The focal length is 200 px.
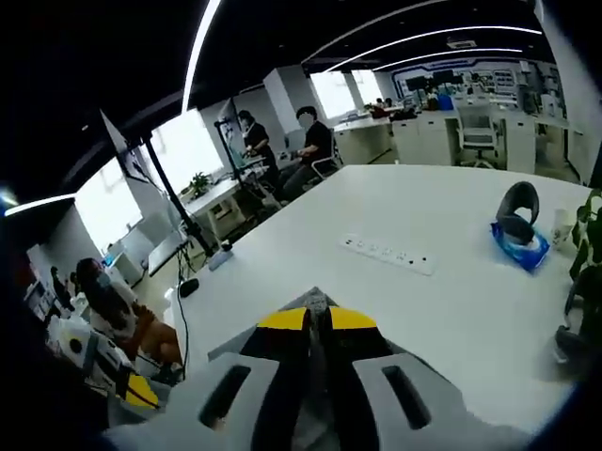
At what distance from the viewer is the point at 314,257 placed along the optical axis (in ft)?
1.836

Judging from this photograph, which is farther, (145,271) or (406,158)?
(145,271)

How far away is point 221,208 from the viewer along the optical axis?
3653 mm

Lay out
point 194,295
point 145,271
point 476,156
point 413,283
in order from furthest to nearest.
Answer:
point 145,271, point 476,156, point 194,295, point 413,283

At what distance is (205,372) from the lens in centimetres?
4.4

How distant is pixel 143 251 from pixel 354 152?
14.696 ft

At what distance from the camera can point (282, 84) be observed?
3.413m

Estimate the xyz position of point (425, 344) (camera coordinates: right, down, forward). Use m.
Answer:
(0.189, 0.210, 0.242)

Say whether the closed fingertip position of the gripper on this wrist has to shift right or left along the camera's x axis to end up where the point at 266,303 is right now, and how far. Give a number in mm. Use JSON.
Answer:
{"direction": "left", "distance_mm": 127}

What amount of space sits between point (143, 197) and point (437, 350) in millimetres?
4770

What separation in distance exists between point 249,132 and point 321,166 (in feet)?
3.972

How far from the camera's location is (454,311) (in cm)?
26.3

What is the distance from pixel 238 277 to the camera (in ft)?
1.968

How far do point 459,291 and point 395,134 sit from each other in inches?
101.75

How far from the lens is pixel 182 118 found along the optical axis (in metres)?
3.267

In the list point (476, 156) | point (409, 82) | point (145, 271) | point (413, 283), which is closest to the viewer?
point (413, 283)

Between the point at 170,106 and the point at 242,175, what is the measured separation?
9.380 ft

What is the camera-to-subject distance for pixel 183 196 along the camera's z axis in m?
2.733

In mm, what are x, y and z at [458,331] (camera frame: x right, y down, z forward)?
(249, 192, 228)

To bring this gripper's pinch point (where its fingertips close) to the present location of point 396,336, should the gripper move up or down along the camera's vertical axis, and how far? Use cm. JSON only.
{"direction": "down", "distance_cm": 15.1}

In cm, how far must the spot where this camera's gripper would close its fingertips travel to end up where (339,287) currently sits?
32.7

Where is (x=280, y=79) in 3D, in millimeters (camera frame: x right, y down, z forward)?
(-659, -2919, 3367)

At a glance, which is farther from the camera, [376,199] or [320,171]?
[320,171]

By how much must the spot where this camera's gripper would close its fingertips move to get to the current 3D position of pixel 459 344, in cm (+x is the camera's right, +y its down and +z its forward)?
(23.0, 15.1, 8.0)

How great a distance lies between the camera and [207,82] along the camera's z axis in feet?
9.176

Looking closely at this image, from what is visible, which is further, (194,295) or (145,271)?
(145,271)

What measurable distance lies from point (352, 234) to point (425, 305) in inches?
12.66
